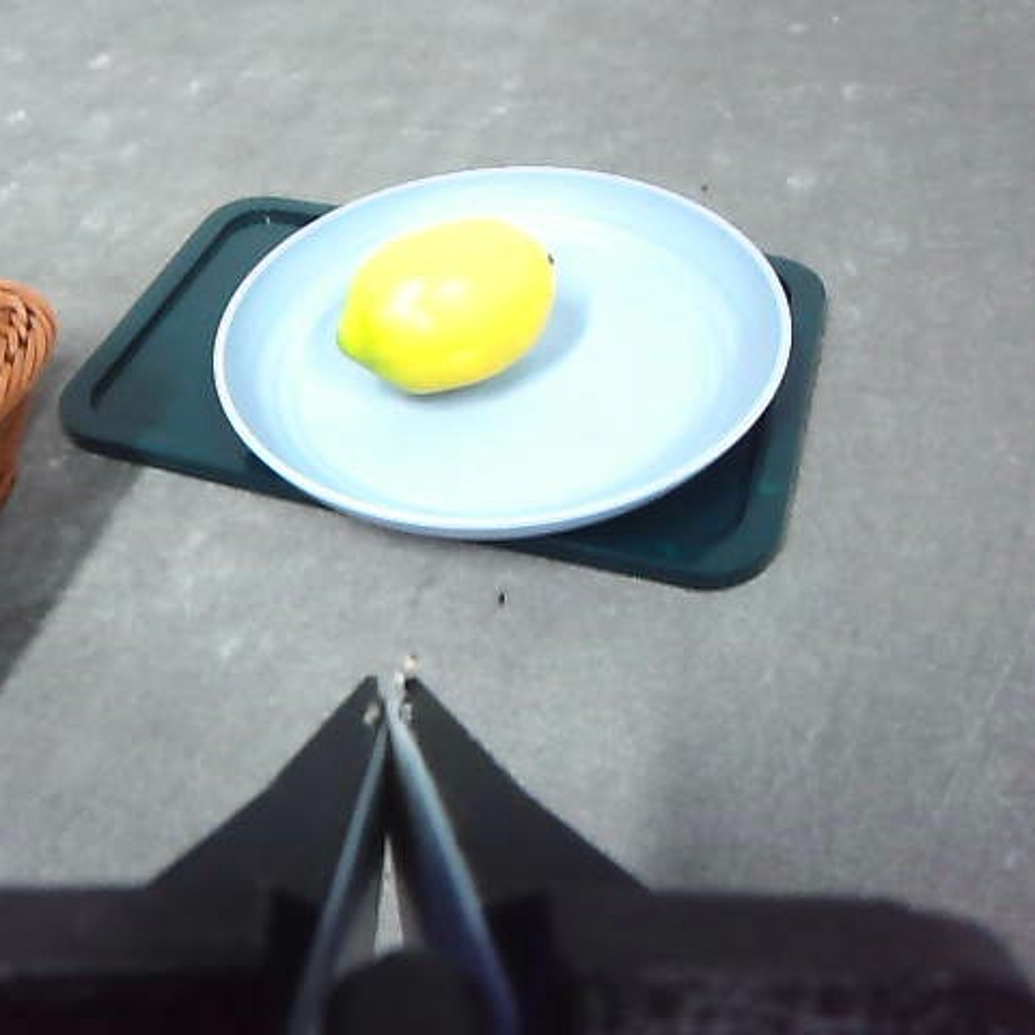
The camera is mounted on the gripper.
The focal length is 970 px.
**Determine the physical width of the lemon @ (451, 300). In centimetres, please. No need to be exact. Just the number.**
5

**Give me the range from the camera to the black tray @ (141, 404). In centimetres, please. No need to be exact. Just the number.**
37

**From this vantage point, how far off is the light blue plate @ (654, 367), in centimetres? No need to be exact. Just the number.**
34

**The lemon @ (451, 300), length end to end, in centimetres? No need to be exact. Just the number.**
8

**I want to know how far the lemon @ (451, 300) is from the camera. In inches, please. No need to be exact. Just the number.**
12

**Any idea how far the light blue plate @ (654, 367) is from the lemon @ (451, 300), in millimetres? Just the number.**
82

